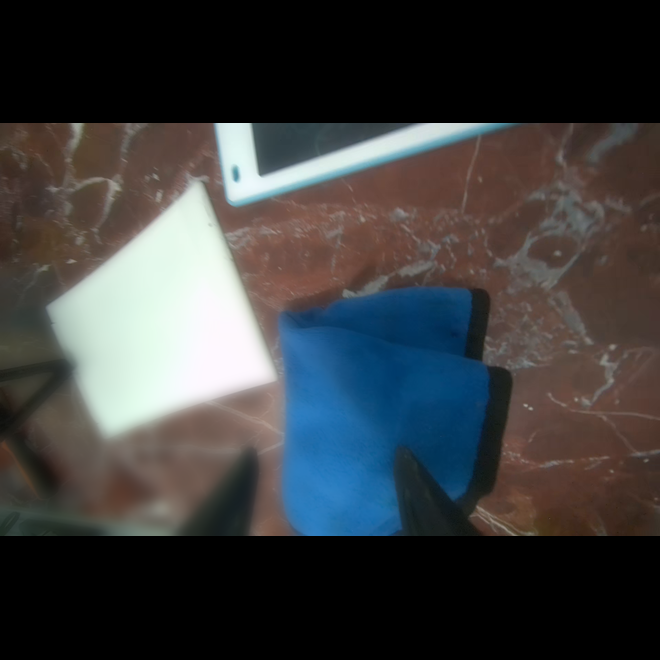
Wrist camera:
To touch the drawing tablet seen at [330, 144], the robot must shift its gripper 0.2 cm to the right, 11.8 cm up and 11.4 cm forward.
